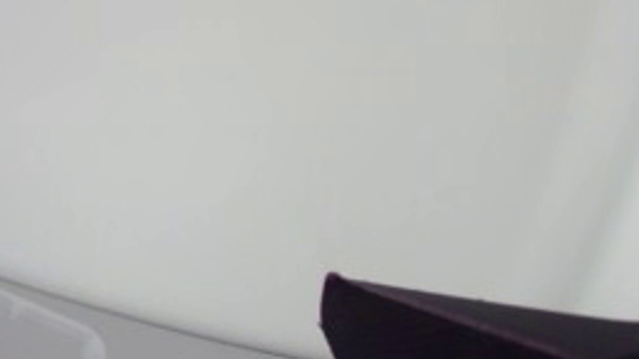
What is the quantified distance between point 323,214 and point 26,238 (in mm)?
347

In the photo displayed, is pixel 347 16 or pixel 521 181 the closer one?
pixel 347 16

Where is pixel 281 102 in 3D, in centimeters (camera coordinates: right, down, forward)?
(-3.9, -7.9, 58.0)

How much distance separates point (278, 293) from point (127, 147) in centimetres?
24.6

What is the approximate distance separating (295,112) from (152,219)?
0.648 feet

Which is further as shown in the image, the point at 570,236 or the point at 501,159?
the point at 570,236

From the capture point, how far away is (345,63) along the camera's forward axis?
22.65 inches

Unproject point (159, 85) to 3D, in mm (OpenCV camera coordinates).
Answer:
(-162, -97, 555)

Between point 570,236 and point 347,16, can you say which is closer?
point 347,16

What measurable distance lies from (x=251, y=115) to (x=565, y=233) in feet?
1.44

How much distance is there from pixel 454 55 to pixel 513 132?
119 mm

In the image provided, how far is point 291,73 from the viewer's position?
0.57 metres

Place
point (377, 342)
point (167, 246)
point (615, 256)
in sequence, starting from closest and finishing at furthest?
point (377, 342) → point (167, 246) → point (615, 256)

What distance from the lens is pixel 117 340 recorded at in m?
0.59

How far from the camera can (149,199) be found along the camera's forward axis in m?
0.60

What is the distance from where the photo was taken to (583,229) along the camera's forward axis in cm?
69.5

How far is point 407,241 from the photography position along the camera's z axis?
2.159 feet

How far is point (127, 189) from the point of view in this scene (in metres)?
0.59

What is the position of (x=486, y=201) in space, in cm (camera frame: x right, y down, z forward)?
(20.2, 2.8, 65.7)

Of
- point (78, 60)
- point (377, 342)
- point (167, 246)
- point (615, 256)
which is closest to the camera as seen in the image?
point (377, 342)

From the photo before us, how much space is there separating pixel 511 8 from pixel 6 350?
0.58m

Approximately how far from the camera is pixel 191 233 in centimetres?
61.7

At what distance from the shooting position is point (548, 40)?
60.0cm
